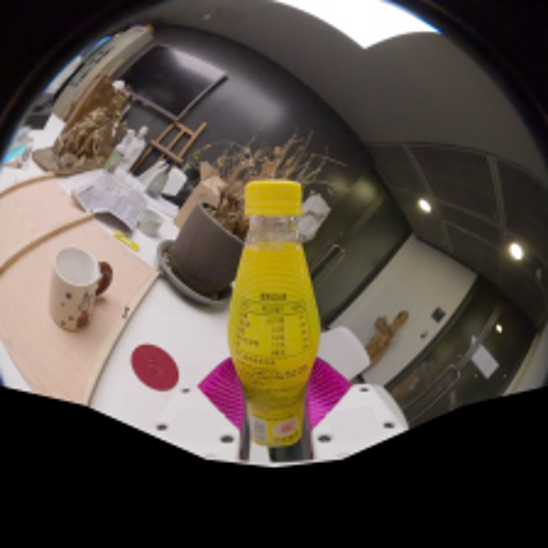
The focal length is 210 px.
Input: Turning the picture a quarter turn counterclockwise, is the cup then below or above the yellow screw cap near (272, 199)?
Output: below
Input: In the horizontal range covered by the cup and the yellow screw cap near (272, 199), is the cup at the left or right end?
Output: left
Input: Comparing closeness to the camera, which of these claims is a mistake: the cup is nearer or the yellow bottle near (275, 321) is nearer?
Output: the cup is nearer
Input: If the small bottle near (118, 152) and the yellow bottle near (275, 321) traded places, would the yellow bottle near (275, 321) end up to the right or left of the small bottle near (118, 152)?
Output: left
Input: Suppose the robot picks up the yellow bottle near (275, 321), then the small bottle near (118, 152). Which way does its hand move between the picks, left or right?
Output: left
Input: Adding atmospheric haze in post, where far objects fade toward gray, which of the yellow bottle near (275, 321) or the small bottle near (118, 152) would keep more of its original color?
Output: the yellow bottle
